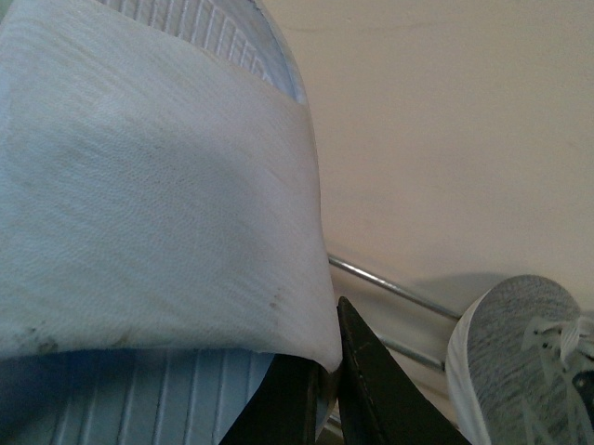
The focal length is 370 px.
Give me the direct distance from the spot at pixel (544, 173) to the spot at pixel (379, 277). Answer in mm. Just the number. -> 173
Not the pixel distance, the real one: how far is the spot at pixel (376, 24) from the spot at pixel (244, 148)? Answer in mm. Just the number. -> 235
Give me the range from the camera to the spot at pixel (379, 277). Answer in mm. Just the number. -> 380
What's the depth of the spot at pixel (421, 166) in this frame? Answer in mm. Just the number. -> 302
